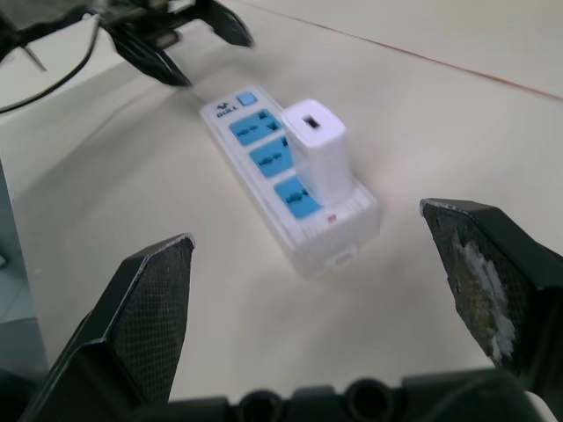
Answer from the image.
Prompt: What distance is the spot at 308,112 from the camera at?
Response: The spot at 308,112 is at a depth of 17.8 cm.

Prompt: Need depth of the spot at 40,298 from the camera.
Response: The camera sees the spot at 40,298 at a depth of 24.5 cm.

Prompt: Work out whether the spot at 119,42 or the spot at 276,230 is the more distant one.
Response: Looking at the spot at 119,42 and the spot at 276,230, the one further back is the spot at 119,42.

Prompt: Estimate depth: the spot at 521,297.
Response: The z-distance from the camera to the spot at 521,297 is 6.0 cm.

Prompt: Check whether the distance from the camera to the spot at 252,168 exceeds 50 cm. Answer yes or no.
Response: No

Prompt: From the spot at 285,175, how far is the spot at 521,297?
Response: The actual distance between the spot at 285,175 and the spot at 521,297 is close to 16.2 cm.

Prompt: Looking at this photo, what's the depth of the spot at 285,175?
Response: In camera coordinates, the spot at 285,175 has a depth of 21.3 cm.

